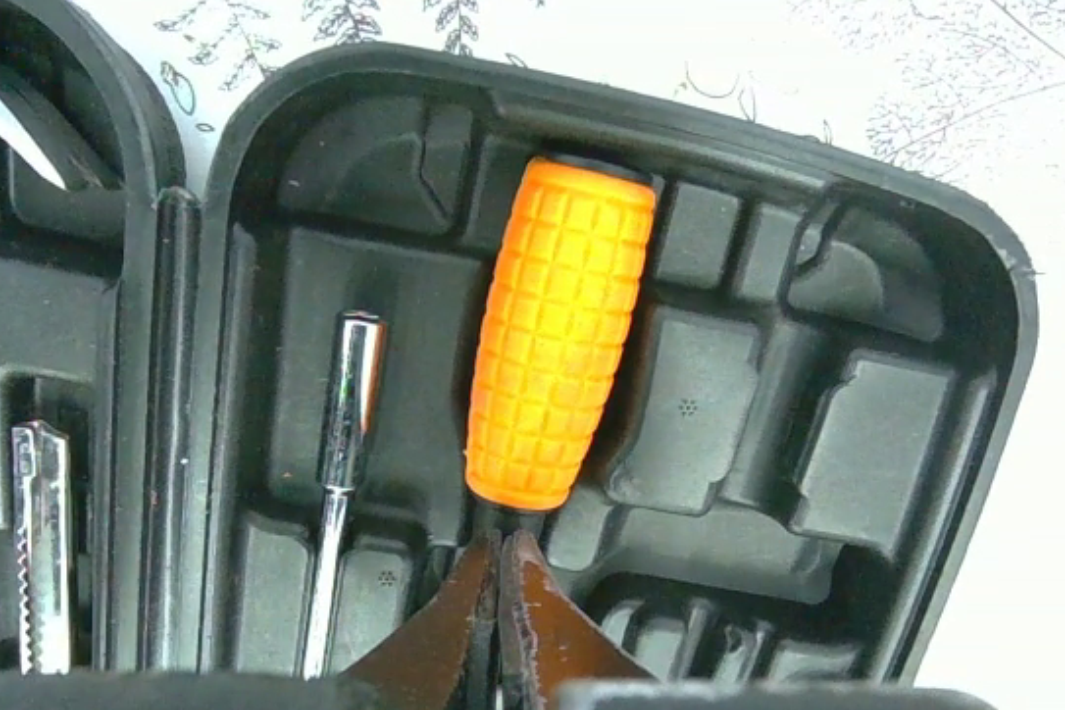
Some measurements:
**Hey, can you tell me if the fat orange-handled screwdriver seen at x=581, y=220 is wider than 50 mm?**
No

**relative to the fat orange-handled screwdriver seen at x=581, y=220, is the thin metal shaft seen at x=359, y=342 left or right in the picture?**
Left

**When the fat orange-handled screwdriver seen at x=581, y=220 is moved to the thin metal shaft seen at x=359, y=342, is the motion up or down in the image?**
Down

